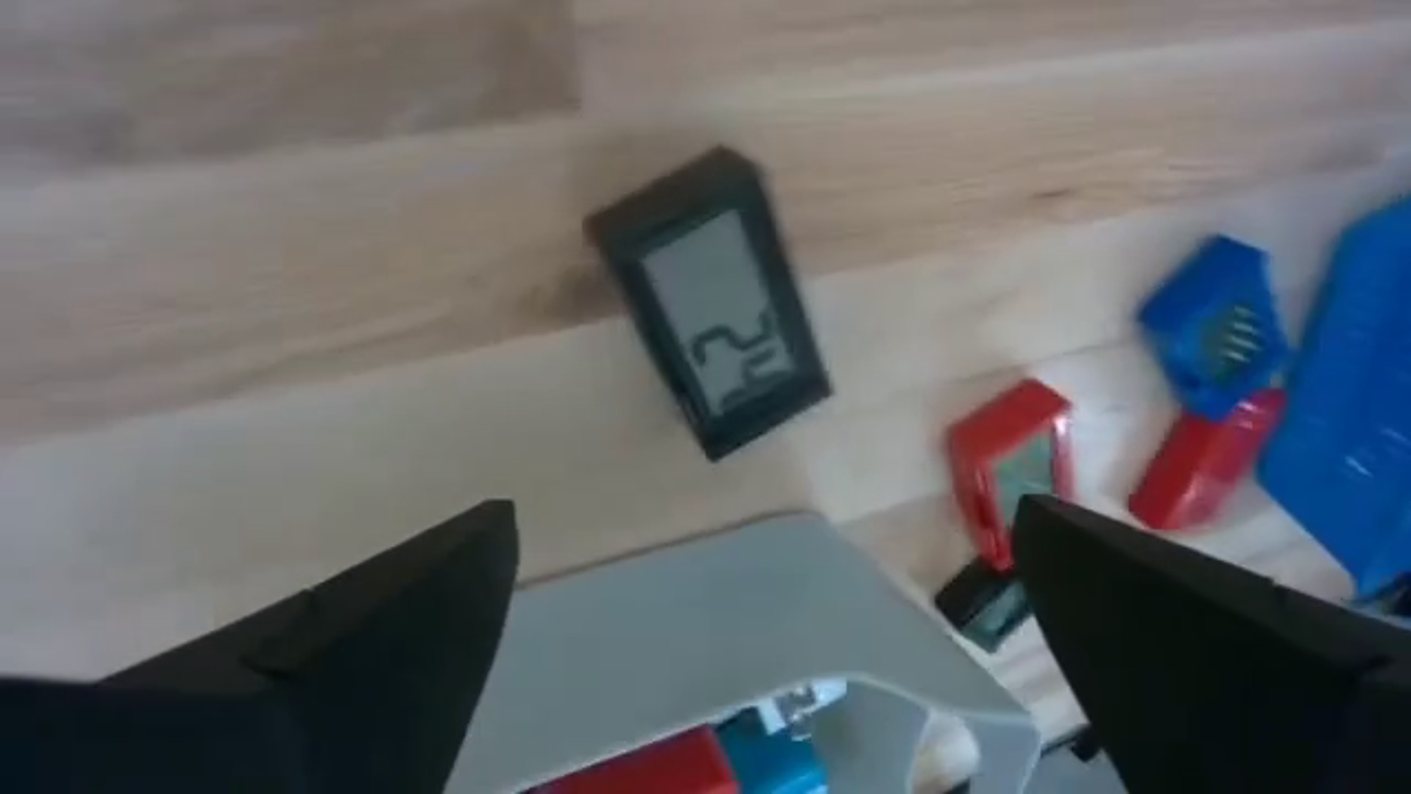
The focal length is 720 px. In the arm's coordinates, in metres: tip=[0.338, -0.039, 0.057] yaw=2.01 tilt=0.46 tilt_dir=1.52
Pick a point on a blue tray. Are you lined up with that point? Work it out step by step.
Blue tray: at (1334, 466)
Going straight down, the gripper lands at: (640, 352)
Offset right in the image ≈ 0.273 m
Offset up in the image ≈ -0.095 m
Image right, in the arm's axes = (cos(yaw), sin(yaw)) = (cos(2.01), sin(2.01)) = (-0.425, 0.905)
Image up, in the arm's axes = (-sin(yaw), cos(yaw)) = (-0.905, -0.425)
Move = offset right × image right + offset up × image up = 0.273 × (-0.425, 0.905) + (-0.095) × (-0.905, -0.425) = (-0.030, 0.287) m
Goal = tip + move = (0.338, -0.039) + (-0.030, 0.287) = (0.308, 0.248) m
Distance to move = √((-0.030)² + 0.287²) = 0.289 m
Lined up (within 0.02 m)? 0.289 ≥ 0.02, so no
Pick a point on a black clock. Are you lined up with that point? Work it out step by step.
Black clock: at (688, 241)
Going straight down, the gripper lands at: (640, 352)
Offset right in the image ≈ 0.011 m
Offset up in the image ≈ 0.025 m
Image right, in the arm's axes = (cos(yaw), sin(yaw)) = (cos(2.01), sin(2.01)) = (-0.425, 0.905)
Image up, in the arm's axes = (-sin(yaw), cos(yaw)) = (-0.905, -0.425)
Move = offset right × image right + offset up × image up = 0.011 × (-0.425, 0.905) + 0.025 × (-0.905, -0.425) = (-0.027, -0.001) m
Goal = tip + move = (0.338, -0.039) + (-0.027, -0.001) = (0.311, -0.040) m
Distance to move = √((-0.027)² + (-0.001)²) = 0.027 m
Lined up (within 0.02 m)? 0.027 ≥ 0.02, so no
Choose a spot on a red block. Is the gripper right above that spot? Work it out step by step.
Red block: at (1202, 462)
Going straight down, the gripper lands at: (640, 352)
Offset right in the image ≈ 0.216 m
Offset up in the image ≈ -0.088 m
Image right, in the arm's axes = (cos(yaw), sin(yaw)) = (cos(2.01), sin(2.01)) = (-0.425, 0.905)
Image up, in the arm's axes = (-sin(yaw), cos(yaw)) = (-0.905, -0.425)
Move = offset right × image right + offset up × image up = 0.216 × (-0.425, 0.905) + (-0.088) × (-0.905, -0.425) = (-0.012, 0.233) m
Goal = tip + move = (0.338, -0.039) + (-0.012, 0.233) = (0.326, 0.194) m
Distance to move = √((-0.012)² + 0.233²) = 0.233 m
Lined up (within 0.02 m)? 0.233 ≥ 0.02, so no
